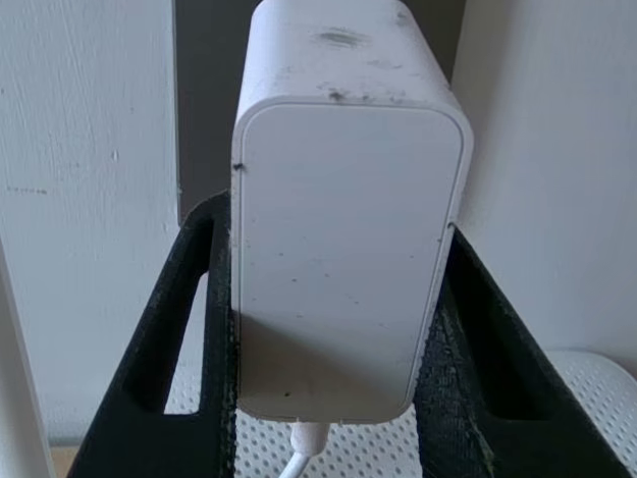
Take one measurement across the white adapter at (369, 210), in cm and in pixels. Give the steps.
Real span ≈ 3.0 cm
Endpoints: (233, 202), (455, 215)
Apparent span = √((455 - 233)² + (215 - 202)²) = 222 px
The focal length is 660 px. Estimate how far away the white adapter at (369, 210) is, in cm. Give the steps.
Distance = focal length × real span / apparent span = 660 × 3.0 / 222 = 8.9 cm
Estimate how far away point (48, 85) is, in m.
0.21
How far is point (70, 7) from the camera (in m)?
0.20
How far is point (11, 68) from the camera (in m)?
0.21
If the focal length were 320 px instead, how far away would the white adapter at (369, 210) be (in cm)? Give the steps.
Distance = focal length × real span / apparent span = 320 × 3.0 / 222 = 4.3 cm
